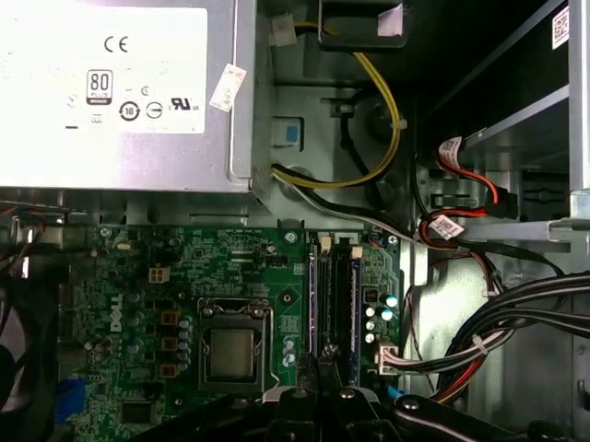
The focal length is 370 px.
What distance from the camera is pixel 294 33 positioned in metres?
0.19

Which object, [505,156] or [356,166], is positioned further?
[356,166]

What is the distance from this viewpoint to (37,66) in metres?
0.12

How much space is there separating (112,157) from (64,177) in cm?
1.7

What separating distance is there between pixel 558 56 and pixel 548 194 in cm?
16.7

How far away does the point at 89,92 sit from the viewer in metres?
0.12

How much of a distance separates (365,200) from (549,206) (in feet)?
0.45

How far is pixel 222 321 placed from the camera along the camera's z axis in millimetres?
255

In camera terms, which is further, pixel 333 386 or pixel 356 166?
pixel 356 166

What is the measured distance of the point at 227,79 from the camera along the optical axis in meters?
0.12

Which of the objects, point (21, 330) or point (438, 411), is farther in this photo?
point (21, 330)

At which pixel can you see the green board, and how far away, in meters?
[184,276], 0.260 meters

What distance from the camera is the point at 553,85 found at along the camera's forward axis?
13.7 cm

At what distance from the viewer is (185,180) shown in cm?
12.0

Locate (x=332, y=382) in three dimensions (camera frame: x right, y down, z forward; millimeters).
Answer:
(12, 50, 115)

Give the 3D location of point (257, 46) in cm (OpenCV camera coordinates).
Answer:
(-1.3, -6.5, 13.1)

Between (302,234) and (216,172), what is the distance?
0.15m

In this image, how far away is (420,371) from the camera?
0.22 metres
